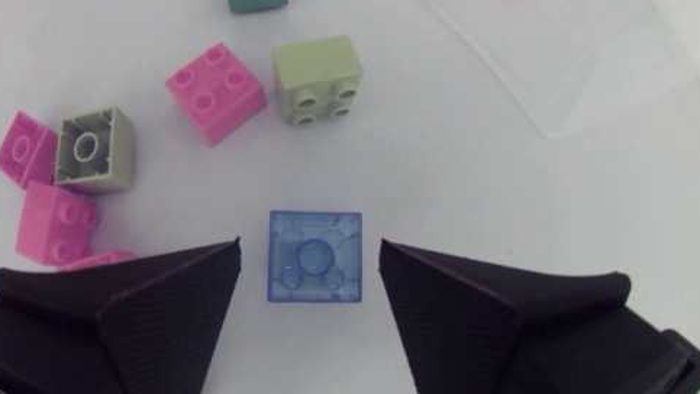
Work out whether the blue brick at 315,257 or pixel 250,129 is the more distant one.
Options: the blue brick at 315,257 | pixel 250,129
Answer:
pixel 250,129
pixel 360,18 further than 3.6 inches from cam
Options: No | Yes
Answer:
Yes
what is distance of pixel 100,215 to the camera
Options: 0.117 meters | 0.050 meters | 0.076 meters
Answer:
0.117 meters
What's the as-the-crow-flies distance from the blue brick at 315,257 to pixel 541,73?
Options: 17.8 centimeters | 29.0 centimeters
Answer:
17.8 centimeters
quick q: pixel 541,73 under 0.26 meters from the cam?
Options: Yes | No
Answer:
Yes
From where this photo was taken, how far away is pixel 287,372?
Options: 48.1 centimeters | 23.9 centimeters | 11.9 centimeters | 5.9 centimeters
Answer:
11.9 centimeters
